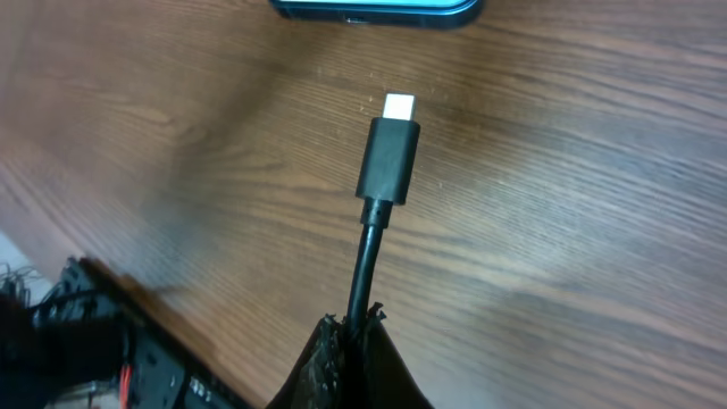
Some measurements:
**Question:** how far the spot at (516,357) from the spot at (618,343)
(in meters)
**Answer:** 0.06m

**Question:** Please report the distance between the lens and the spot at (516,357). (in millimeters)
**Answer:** 237mm

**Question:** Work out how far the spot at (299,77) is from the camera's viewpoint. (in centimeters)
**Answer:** 36cm

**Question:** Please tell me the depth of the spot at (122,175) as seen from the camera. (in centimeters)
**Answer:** 45cm

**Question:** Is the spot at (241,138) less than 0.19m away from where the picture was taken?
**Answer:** No

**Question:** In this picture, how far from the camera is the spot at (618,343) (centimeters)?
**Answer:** 22cm

